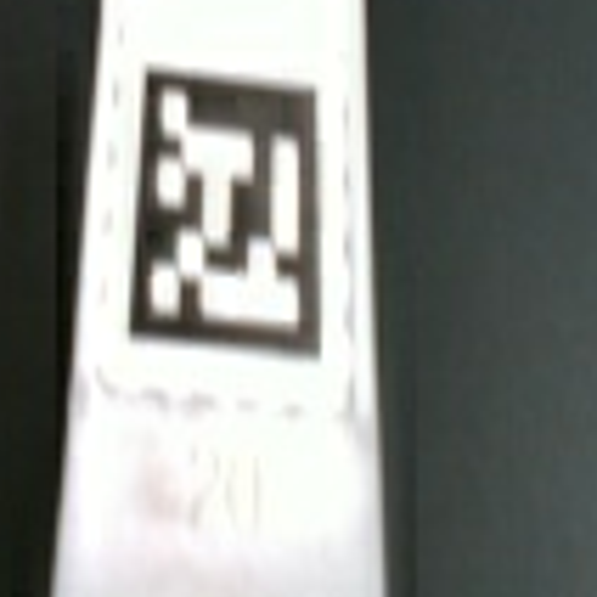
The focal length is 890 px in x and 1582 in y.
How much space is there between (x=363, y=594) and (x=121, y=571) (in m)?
0.022

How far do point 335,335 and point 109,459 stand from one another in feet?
0.077

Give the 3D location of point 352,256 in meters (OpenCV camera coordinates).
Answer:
(0.005, -0.002, 0.093)

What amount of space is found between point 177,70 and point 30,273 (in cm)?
3.6

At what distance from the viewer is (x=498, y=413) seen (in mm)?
126

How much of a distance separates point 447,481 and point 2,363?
60 mm

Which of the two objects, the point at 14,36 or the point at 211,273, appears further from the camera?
the point at 14,36

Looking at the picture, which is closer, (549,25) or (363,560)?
(363,560)

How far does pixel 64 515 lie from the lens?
3.24 inches

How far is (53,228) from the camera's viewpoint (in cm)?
12.3

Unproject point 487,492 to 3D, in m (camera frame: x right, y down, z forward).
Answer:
(0.025, 0.014, 0.122)

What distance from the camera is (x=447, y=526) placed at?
4.74 inches

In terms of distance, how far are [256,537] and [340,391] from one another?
0.039 ft

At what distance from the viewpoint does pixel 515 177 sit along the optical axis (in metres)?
0.136

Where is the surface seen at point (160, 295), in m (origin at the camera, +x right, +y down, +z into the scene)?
(-0.014, 0.000, 0.089)

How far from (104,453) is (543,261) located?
7.4 centimetres

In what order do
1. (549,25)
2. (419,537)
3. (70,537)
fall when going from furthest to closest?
(549,25)
(419,537)
(70,537)

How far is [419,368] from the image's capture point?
126 mm

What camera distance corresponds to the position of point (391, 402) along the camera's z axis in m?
0.124

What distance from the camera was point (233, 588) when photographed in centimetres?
8.2

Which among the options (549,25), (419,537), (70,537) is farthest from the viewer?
(549,25)

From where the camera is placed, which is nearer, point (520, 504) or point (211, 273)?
point (211, 273)

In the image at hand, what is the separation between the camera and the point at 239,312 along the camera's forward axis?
9.0 centimetres
